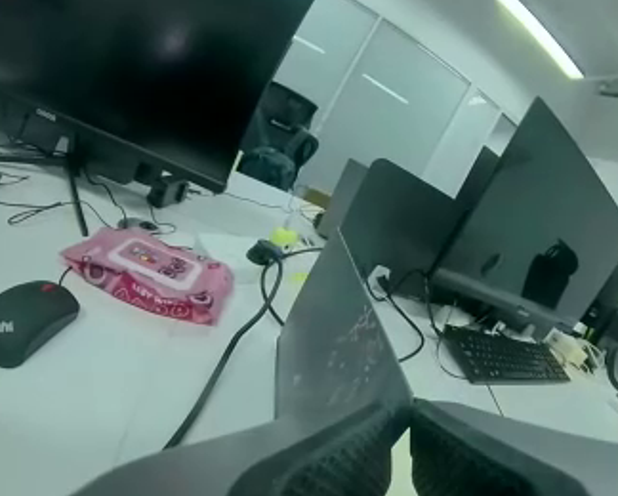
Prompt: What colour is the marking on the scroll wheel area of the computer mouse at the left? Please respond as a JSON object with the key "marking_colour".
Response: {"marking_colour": "red"}

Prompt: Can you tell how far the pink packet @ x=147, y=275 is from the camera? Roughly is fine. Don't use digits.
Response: three hundred sixteen millimetres

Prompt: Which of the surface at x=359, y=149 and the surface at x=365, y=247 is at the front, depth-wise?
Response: the surface at x=365, y=247

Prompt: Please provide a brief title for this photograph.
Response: Cluttered Office Desks with Monitors

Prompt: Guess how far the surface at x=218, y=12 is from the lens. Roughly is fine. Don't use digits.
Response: three hundred thirty-one millimetres

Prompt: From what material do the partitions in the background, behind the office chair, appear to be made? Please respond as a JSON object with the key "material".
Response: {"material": "glass"}

